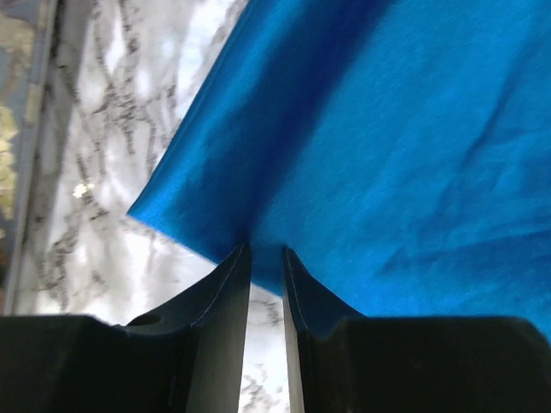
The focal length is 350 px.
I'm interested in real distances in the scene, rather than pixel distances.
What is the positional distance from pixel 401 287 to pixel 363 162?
2.39 inches

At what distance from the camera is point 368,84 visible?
0.120 metres

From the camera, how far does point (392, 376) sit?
0.030 meters

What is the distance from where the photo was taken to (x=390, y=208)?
0.454 feet

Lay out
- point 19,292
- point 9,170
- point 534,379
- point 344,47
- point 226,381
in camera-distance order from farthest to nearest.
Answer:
point 19,292 → point 9,170 → point 344,47 → point 226,381 → point 534,379

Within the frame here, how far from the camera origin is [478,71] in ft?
0.388

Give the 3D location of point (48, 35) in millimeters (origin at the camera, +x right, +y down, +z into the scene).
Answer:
(-77, -58, 117)

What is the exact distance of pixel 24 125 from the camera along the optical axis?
129 mm

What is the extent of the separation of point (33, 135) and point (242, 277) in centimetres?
9.7

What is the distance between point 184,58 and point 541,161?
137mm

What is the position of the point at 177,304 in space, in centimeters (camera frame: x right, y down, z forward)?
(-2.4, 2.4, 8.4)

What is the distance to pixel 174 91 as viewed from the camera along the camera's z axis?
0.417 feet

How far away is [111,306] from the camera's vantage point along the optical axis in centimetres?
16.8

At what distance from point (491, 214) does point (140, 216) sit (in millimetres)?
144

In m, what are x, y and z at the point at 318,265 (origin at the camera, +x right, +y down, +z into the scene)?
(0.019, 0.025, 0.148)

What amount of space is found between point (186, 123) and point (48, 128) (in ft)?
0.177

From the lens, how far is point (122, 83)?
126 millimetres

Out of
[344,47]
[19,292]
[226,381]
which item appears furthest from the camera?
[19,292]

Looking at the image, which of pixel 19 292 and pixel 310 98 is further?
pixel 19 292

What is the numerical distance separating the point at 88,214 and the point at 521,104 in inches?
6.84

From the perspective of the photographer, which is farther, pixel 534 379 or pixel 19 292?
pixel 19 292

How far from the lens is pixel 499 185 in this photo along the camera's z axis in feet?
0.439

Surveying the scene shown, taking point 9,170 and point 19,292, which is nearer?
point 9,170
